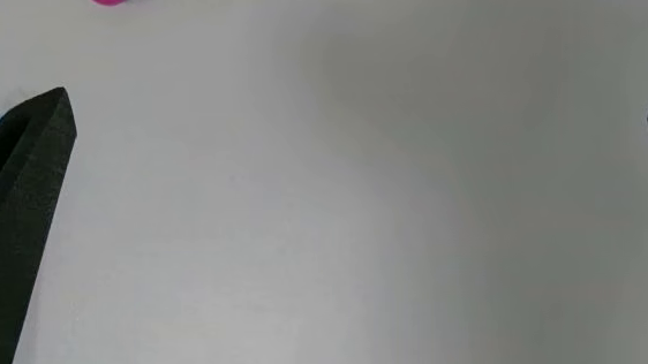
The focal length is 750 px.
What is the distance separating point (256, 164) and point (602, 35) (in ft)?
0.503

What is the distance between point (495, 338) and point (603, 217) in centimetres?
6.6

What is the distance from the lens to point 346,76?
31.4 centimetres

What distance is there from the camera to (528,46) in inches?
12.26

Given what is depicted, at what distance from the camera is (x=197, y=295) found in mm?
317

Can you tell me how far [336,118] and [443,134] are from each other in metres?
0.045

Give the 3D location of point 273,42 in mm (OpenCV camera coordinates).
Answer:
(-22, -60, 316)

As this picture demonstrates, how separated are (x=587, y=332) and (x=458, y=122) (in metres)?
0.099

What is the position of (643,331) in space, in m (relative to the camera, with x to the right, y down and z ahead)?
(0.129, 0.060, 0.309)

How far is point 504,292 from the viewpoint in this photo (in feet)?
1.021

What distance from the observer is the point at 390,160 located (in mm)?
314

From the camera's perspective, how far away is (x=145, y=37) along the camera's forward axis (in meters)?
0.318

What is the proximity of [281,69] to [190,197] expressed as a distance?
66 millimetres

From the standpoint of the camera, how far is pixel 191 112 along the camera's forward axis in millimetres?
317

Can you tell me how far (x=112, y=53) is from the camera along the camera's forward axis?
0.319 metres

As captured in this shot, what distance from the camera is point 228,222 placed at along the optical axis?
0.316m

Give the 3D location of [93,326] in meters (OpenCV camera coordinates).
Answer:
(-0.097, 0.061, 0.319)

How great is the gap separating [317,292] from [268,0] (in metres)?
0.124
